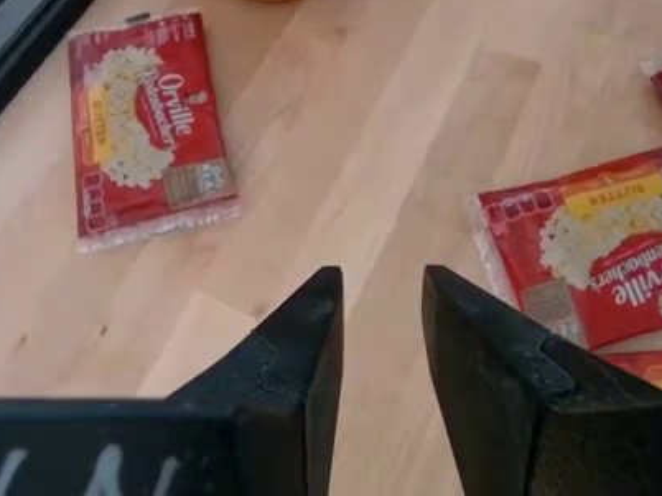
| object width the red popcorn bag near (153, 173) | 9.9 centimeters |
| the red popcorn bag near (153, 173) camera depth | 35.1 centimeters |
